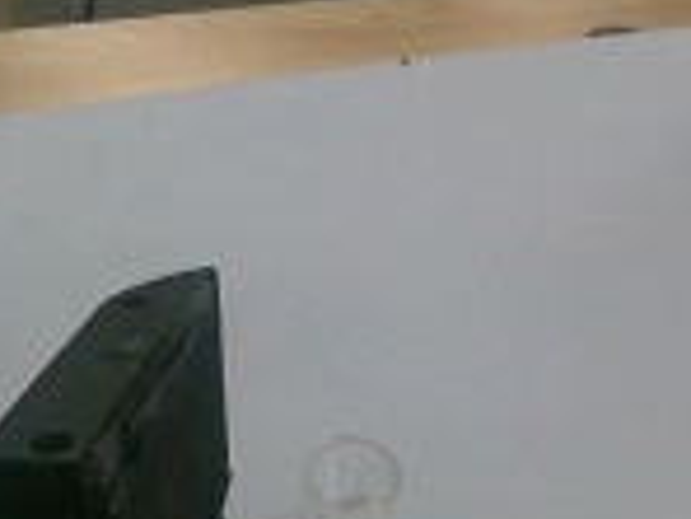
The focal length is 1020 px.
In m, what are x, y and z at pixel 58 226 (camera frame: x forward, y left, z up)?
(0.358, 0.098, 0.011)

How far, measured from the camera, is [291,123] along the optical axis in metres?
0.422

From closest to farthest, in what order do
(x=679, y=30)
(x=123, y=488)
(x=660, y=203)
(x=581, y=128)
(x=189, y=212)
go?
(x=123, y=488)
(x=189, y=212)
(x=660, y=203)
(x=581, y=128)
(x=679, y=30)

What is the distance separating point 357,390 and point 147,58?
241 millimetres

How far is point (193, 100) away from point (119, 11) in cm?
158.3

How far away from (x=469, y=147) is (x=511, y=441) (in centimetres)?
15.7

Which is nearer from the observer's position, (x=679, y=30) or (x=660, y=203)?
(x=660, y=203)

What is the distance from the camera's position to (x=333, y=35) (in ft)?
1.722

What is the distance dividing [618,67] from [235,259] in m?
0.235

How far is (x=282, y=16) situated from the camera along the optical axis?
53.3 cm

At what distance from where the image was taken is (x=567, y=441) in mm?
302

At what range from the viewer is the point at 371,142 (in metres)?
0.416

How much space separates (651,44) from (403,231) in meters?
0.213

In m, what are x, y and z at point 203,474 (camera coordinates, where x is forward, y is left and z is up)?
(0.093, 0.013, -0.020)

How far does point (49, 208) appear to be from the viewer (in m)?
0.365

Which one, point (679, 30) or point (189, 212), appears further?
point (679, 30)

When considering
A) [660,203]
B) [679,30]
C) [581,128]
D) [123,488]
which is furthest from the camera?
[679,30]

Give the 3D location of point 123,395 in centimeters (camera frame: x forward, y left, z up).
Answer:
(8.0, 1.7, -1.1)

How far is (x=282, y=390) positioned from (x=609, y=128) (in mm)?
214

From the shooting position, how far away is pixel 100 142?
1.310 ft

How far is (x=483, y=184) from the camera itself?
15.84 inches

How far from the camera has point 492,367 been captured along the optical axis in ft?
1.064

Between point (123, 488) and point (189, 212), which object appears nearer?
point (123, 488)
